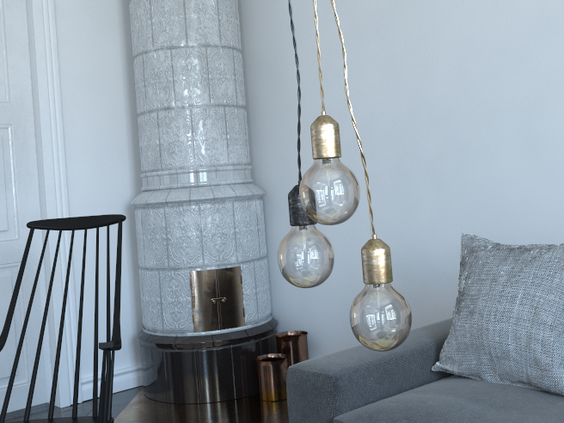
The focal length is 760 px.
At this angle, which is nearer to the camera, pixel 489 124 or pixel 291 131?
pixel 489 124

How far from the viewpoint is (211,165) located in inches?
154

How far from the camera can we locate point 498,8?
3.08 m

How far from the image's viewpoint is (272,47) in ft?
13.6

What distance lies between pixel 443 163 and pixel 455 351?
1072 mm

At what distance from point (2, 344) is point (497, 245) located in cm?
175

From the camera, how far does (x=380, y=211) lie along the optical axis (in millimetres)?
3653

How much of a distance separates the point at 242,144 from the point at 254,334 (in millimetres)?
1002

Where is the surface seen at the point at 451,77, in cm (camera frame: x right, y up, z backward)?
(74, 58, -328)

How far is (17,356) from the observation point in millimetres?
2696

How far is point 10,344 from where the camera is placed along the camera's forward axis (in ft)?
12.8

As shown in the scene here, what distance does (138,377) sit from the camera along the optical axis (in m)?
4.30

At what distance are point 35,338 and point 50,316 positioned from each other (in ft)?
0.42

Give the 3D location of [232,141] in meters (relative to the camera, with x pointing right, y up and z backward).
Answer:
(-0.26, 0.37, -3.99)

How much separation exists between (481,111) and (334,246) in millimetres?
1097

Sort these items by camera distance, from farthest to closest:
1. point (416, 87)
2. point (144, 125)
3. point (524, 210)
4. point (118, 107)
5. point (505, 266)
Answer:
point (118, 107)
point (144, 125)
point (416, 87)
point (524, 210)
point (505, 266)

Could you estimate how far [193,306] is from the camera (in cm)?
387

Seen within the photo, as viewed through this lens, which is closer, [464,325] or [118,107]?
[464,325]

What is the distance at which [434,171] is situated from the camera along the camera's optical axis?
11.1 feet

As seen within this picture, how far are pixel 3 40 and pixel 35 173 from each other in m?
0.71

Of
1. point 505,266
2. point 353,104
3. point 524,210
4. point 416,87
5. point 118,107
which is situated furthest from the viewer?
point 118,107

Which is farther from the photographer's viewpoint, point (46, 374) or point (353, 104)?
point (46, 374)

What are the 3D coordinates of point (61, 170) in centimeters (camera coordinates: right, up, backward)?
(-117, 22, -401)
